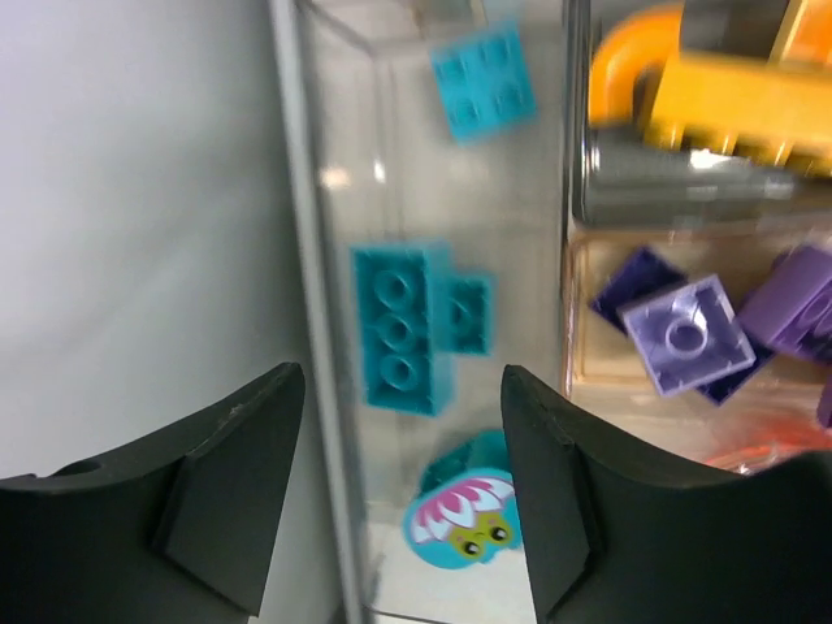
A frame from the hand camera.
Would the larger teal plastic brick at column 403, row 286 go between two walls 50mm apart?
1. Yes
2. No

1

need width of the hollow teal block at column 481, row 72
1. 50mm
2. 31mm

2

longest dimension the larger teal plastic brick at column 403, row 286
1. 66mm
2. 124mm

1

